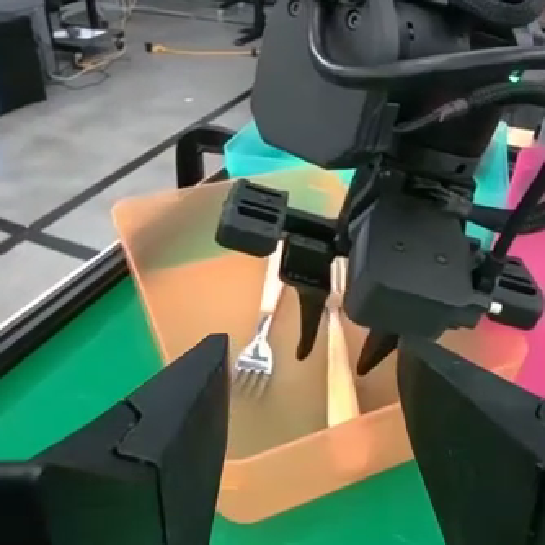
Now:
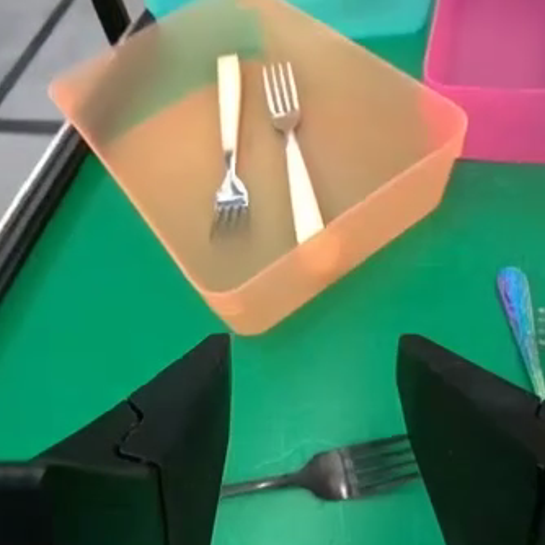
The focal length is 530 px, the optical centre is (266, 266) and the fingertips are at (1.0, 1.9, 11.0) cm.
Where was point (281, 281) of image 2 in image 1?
[298, 463]
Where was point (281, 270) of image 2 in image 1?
[304, 449]
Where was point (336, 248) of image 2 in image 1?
[367, 445]
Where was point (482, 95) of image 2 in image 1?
[544, 325]
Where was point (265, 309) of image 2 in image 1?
[268, 493]
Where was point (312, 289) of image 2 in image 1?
[328, 485]
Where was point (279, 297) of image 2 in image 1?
[291, 483]
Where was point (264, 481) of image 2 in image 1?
out of view
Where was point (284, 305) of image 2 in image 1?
[292, 497]
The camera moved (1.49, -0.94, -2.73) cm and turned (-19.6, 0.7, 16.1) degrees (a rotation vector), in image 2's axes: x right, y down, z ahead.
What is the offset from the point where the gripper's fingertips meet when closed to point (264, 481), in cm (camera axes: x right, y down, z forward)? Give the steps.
Same point in image 1: out of view, so can't triangulate
Depth by eye ≈ 27.4 cm
Right of the camera = (x - centre x) · depth / focal length = (264 - 266) · 27.4 / 530 = -0.1 cm
Down from the camera = (y - centre y) · depth / focal length = (481 - 266) · 27.4 / 530 = 11.1 cm
Offset = (right, down, depth) - fingertips = (-0.1, 11.1, 27.4) - (1.0, 1.9, 11.0) = (-1.1, 9.2, 16.4) cm
Between the fingers? no
